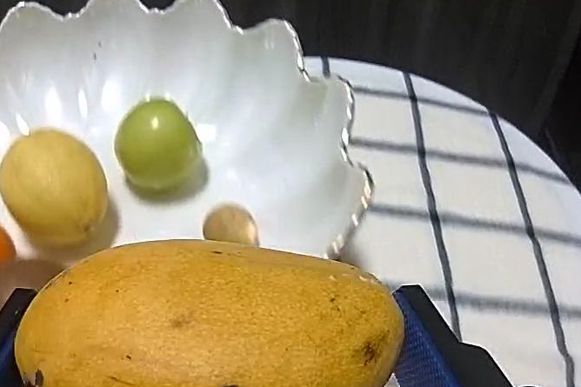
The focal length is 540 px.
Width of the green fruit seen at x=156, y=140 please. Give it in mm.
43 millimetres wide.
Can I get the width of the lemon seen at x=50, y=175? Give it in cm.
I'd estimate 5.2 centimetres.
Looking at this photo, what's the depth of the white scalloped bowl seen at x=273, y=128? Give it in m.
Maybe 0.304 metres.
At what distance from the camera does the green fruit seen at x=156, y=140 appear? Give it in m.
Roughly 0.278 metres.
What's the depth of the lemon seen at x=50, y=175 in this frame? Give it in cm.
Close to 25.1 centimetres.
